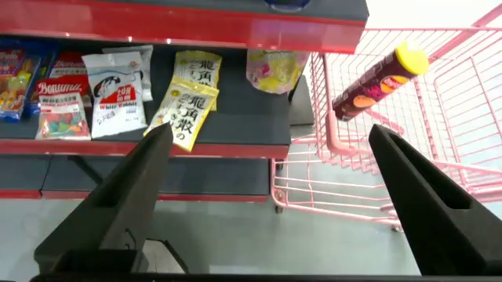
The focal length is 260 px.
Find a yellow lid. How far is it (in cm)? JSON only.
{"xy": [412, 58], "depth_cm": 44.3}
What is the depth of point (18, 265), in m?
0.975
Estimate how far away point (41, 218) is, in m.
1.029
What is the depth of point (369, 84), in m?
0.507
